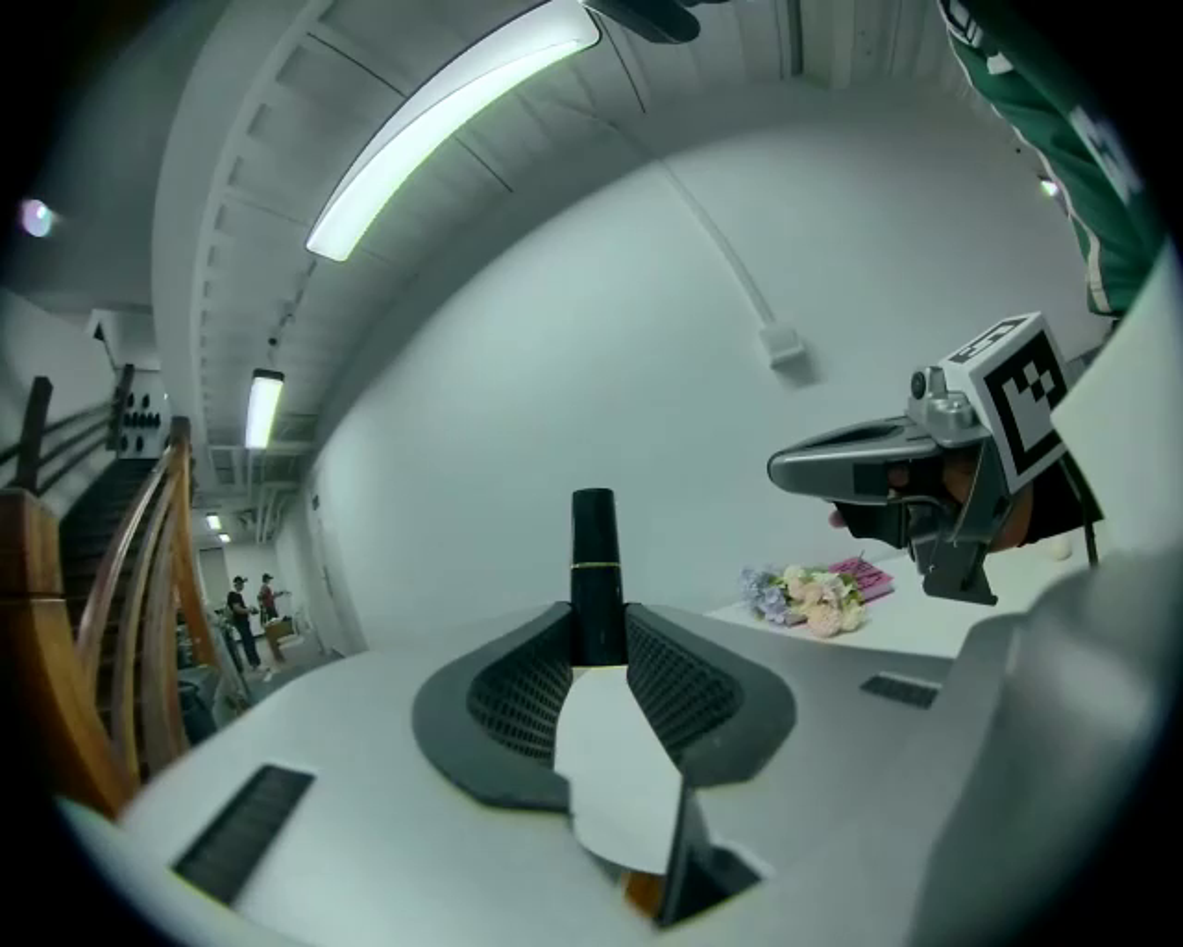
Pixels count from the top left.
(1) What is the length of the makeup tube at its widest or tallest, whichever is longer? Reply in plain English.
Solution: Maybe 7.2 centimetres.
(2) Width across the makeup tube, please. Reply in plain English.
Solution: 1.9 centimetres, roughly.
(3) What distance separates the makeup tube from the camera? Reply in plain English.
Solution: Looks like 11.1 centimetres.
